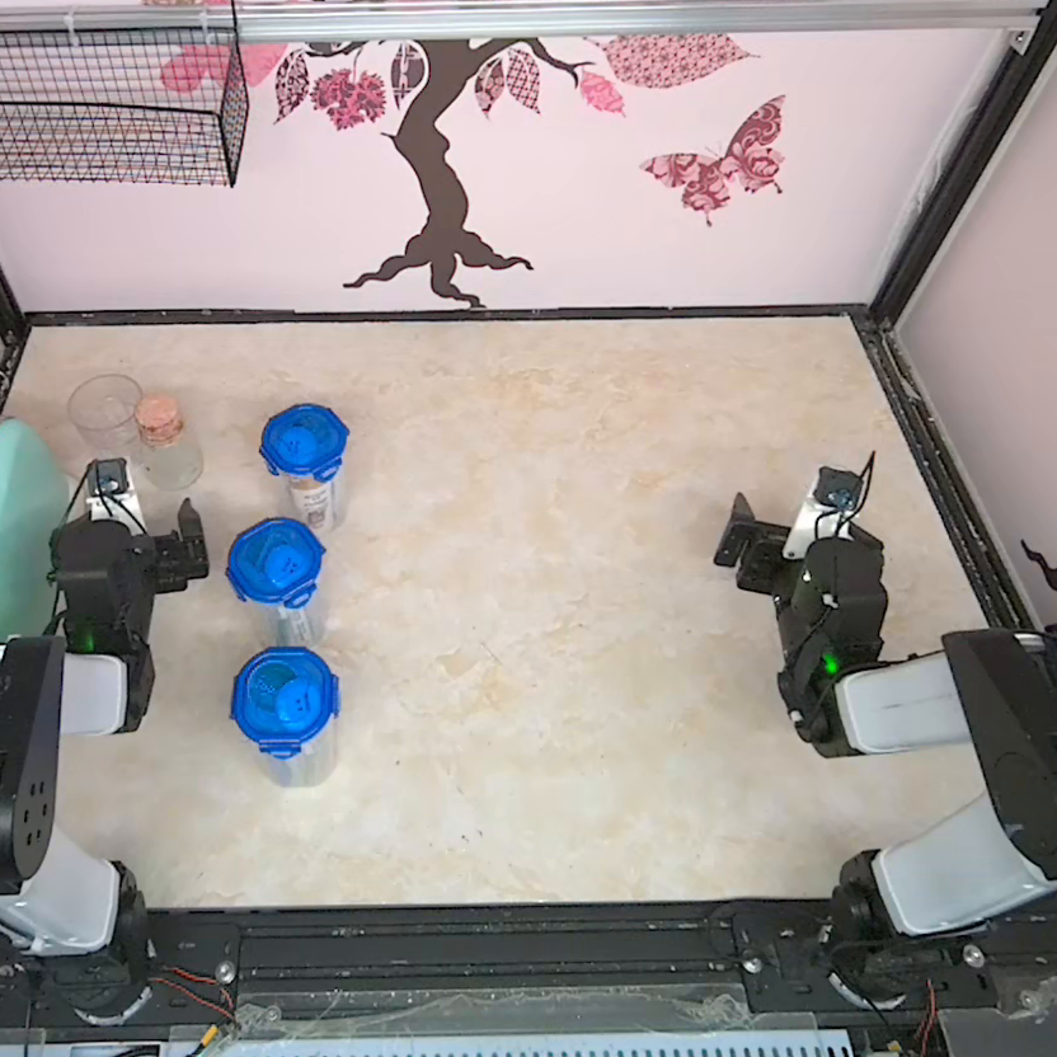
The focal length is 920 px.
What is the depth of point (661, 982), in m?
0.749
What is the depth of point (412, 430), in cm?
111.6
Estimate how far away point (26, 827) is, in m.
0.473
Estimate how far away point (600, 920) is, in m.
0.787
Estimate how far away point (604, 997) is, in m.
0.741
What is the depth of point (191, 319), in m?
1.252
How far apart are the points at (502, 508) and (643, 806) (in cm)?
34.3
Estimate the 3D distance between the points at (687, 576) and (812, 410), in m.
0.299
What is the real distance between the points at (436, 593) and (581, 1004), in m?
0.382
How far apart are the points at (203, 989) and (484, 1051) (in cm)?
22.8
